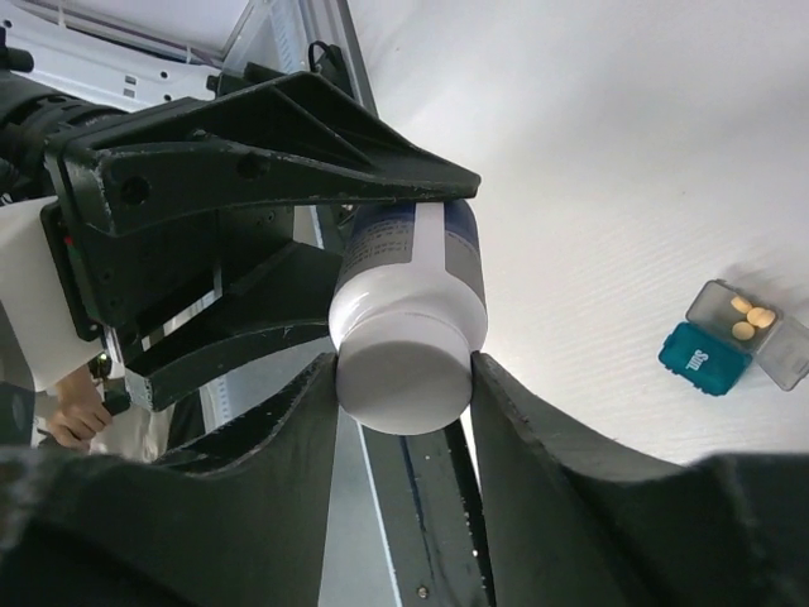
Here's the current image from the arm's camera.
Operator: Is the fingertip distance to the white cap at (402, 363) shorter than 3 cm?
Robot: yes
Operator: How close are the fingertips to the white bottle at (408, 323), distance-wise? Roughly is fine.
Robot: around 0.02 m
